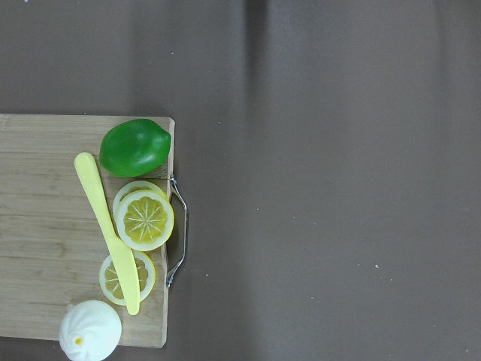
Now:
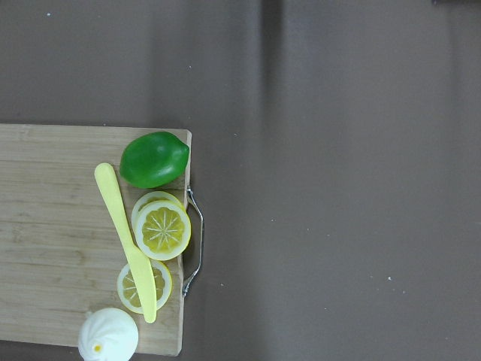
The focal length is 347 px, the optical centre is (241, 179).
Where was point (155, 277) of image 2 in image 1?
[138, 268]
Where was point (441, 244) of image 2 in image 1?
[428, 231]
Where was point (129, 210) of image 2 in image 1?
[111, 200]
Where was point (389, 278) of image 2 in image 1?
[377, 266]
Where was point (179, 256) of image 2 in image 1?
[162, 247]
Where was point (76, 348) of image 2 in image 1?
[57, 342]
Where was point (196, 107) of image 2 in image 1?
[179, 94]
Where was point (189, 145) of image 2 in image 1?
[171, 133]
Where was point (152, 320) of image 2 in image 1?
[136, 312]
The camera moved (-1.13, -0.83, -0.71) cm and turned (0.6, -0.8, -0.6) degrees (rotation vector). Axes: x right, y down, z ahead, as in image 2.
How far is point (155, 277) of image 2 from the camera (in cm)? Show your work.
In image 1: (138, 268)
Lens distortion: small
Corrected for the turn = (138, 268) rotated by (-0.6, 0.8, 0.6) degrees = (142, 270)
Shift in x = 142 - 155 = -13 px
Pixels from centre = 142 - 241 = -99 px
Depth = (focal length × move right - pixels from centre × move ahead) / shift = (347 × (-1.13) - (-99) × (-0.71)) / (-13) = (-392.11 - 70.29) / (-13) = -462.4 / (-13) = 35.6 cm
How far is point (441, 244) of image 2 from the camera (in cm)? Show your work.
In image 1: (428, 231)
Lens distortion: small
Corrected for the turn = (428, 231) rotated by (-0.6, 0.8, 0.6) degrees = (434, 237)
Shift in x = 434 - 441 = -7 px, too small to triangulate
Depth ≈ 36.5 cm
